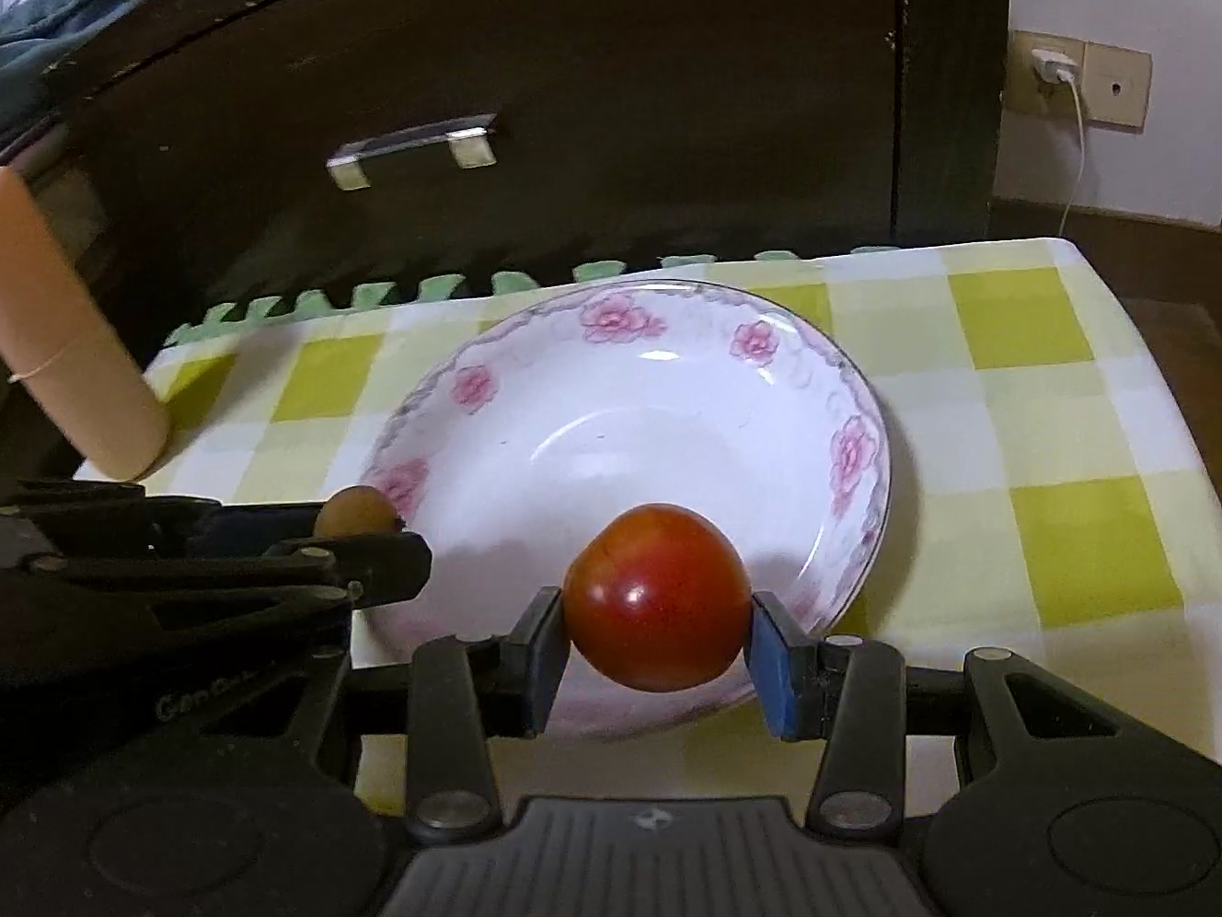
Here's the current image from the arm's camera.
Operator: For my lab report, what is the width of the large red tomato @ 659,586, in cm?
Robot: 3.7 centimetres.
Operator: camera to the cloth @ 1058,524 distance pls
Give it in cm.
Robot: 20.8 centimetres.
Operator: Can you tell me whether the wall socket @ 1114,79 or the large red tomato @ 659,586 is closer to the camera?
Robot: The large red tomato.
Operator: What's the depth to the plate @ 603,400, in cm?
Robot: 27.0 centimetres.
